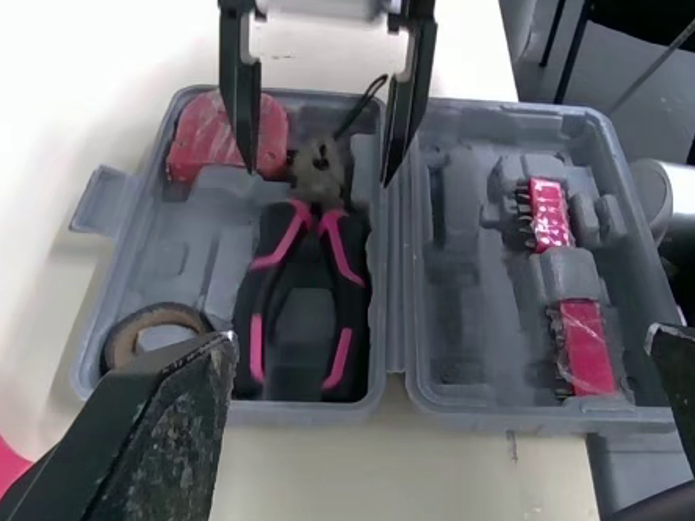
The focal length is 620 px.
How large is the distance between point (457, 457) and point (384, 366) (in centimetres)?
4.4

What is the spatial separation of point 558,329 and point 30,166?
0.907ft

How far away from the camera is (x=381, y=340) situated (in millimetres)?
244

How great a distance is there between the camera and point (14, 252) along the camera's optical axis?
29.6cm

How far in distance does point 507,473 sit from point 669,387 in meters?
0.146

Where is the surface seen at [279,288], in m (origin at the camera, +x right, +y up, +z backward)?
(-0.028, -0.012, -0.269)

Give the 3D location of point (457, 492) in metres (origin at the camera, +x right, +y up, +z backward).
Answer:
(0.041, -0.085, -0.222)

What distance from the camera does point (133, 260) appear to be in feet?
0.924

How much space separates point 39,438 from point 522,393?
182mm

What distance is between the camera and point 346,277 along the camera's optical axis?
265mm

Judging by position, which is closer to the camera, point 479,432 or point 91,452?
point 91,452

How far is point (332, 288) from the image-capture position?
268mm

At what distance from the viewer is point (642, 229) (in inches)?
11.31

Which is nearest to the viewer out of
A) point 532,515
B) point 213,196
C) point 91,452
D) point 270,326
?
point 91,452

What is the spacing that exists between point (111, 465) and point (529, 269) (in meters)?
0.239

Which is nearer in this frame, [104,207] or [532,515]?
[532,515]

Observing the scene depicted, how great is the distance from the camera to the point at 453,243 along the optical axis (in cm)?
28.6

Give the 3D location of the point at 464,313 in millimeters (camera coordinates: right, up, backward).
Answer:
(51, -22, -261)

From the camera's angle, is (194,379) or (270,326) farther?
(270,326)

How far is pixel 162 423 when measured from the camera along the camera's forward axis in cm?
7.2

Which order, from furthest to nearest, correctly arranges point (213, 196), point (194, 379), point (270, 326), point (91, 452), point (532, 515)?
point (213, 196) → point (270, 326) → point (532, 515) → point (194, 379) → point (91, 452)

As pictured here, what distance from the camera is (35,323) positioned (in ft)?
0.883
